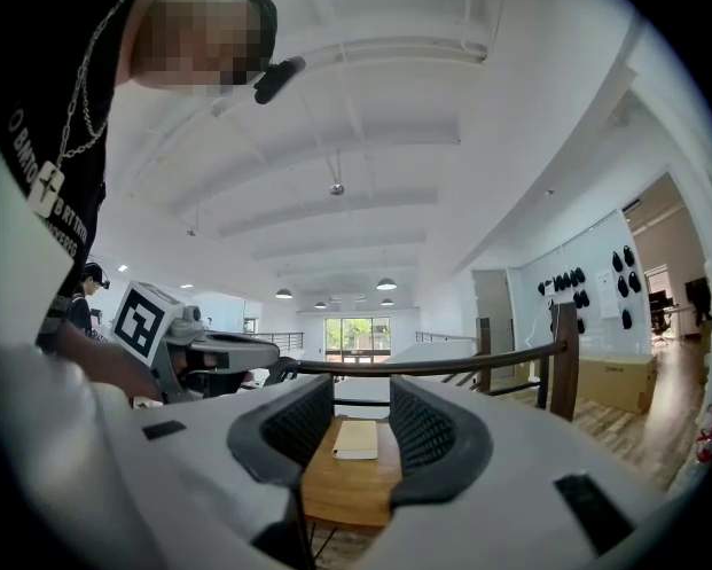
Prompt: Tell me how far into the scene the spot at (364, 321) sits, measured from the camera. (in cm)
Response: 582.4 cm.

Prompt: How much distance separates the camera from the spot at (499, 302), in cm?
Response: 292.7 cm.

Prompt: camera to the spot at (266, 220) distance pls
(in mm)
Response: 3569 mm.

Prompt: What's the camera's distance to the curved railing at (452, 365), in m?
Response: 0.801 m.

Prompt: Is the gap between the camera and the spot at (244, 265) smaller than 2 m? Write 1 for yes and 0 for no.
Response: 0

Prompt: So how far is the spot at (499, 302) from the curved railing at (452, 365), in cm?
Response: 322.8 cm.

